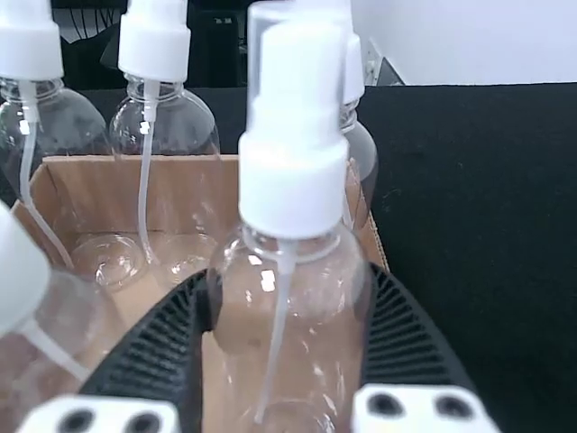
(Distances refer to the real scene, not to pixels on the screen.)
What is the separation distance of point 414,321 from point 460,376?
0.02 m

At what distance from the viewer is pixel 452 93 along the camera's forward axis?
37.7 centimetres

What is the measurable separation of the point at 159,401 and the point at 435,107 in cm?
34.5

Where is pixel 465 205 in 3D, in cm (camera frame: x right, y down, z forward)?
(12.0, -0.4, 27.0)

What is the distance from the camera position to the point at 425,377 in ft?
0.27

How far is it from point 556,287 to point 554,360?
0.05 meters

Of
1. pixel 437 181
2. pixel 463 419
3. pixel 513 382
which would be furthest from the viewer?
pixel 437 181

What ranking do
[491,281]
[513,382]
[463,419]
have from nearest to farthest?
[463,419] → [513,382] → [491,281]

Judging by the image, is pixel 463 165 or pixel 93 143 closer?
pixel 93 143

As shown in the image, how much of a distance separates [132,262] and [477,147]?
26.2 centimetres

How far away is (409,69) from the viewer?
1065 mm

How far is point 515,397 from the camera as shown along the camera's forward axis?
0.583 ft

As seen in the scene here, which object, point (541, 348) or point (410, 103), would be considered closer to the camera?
point (541, 348)

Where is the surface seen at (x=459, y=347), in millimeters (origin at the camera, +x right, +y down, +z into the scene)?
(82, 64, 193)

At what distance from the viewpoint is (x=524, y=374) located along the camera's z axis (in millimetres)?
185

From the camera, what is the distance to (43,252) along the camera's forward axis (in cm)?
18.7

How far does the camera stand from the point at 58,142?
155 millimetres

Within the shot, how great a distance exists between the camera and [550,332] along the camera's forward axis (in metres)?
0.20

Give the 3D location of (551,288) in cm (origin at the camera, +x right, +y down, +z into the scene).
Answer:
(14.4, 4.2, 22.1)

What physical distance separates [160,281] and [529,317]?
0.614ft

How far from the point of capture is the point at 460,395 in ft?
0.25

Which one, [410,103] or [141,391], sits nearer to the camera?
[141,391]

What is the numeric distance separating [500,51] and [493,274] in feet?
2.09
